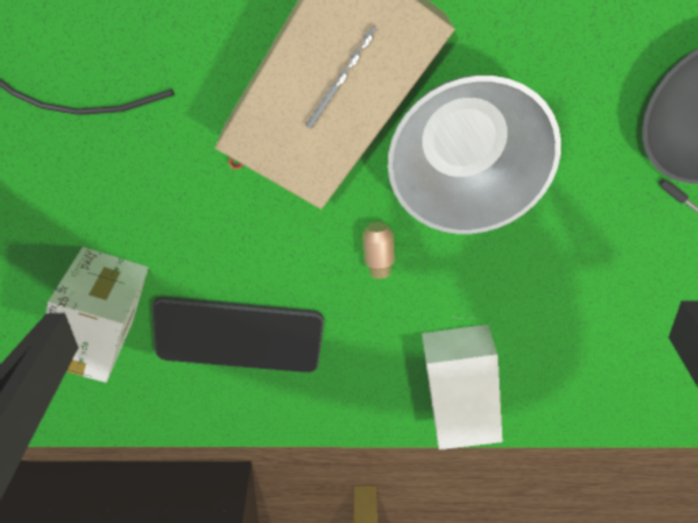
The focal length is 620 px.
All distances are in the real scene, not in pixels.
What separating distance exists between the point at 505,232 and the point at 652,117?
0.431 ft

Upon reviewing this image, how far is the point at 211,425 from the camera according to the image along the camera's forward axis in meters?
0.619

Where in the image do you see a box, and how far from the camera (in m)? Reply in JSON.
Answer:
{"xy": [308, 76], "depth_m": 0.379}

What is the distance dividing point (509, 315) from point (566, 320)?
0.170 feet

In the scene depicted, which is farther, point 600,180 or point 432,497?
point 432,497

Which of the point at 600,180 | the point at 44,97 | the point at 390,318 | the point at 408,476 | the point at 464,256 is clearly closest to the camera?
the point at 44,97

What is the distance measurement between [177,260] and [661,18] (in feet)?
1.280

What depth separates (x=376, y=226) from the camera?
1.561 feet

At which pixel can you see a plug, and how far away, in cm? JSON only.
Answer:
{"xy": [378, 249], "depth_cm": 47.3}

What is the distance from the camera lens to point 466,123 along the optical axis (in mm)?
436

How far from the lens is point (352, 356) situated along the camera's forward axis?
0.567 m

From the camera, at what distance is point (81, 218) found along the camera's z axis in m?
0.482

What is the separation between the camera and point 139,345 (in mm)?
557

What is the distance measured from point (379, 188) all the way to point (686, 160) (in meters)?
0.221

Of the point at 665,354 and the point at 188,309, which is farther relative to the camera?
the point at 665,354

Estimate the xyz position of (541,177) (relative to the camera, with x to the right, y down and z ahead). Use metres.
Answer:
(0.133, -0.058, 0.427)

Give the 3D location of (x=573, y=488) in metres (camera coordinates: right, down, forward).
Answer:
(0.642, 0.650, 1.776)

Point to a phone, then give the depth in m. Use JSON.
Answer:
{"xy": [237, 334], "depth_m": 0.540}

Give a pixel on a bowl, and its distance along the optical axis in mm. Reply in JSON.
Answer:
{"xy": [473, 154], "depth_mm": 450}

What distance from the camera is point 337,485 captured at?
1.760 meters

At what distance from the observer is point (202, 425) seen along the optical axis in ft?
2.029
